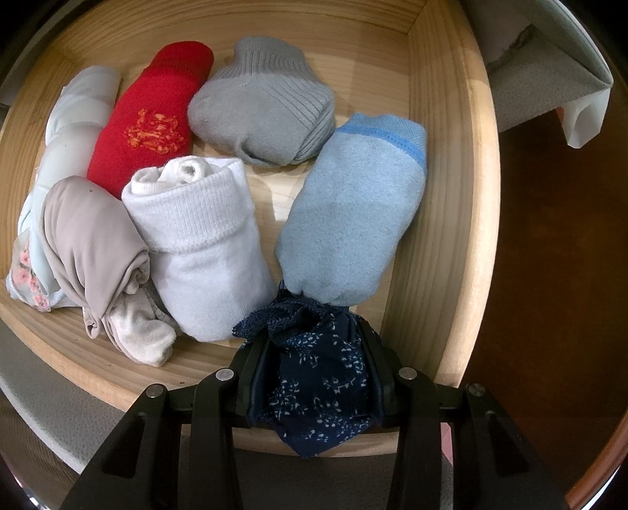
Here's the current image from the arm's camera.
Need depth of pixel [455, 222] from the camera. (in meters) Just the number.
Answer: 0.083
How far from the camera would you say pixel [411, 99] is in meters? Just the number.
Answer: 0.126
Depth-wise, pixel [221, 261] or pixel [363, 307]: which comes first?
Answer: pixel [221, 261]
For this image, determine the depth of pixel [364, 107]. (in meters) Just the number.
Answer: 0.127
